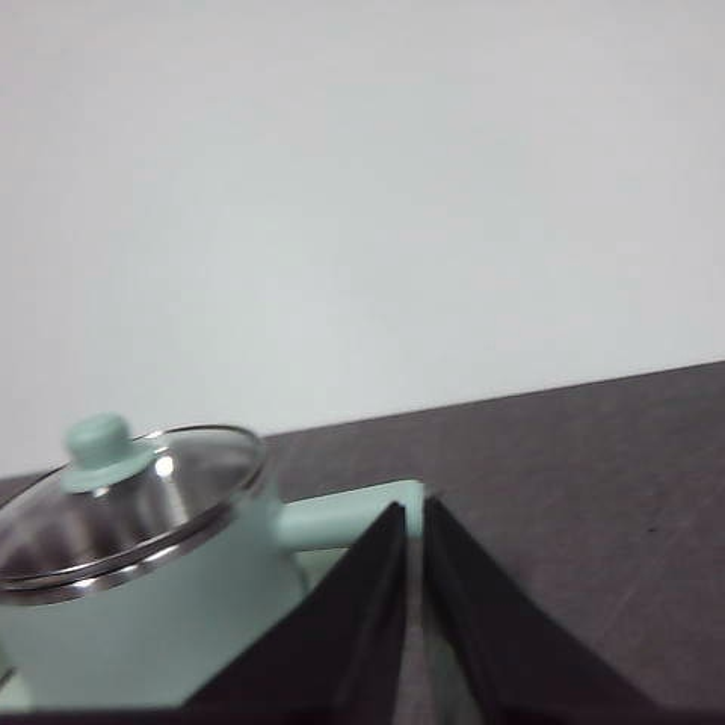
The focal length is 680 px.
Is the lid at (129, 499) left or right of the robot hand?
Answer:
left
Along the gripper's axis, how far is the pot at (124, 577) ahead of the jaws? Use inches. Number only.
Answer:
5.6
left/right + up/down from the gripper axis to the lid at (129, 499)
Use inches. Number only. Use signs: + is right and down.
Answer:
(-5.5, 4.5)
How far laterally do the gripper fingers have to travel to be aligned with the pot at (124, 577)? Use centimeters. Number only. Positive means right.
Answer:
-12.7
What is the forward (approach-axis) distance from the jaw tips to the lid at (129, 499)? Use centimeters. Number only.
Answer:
18.5
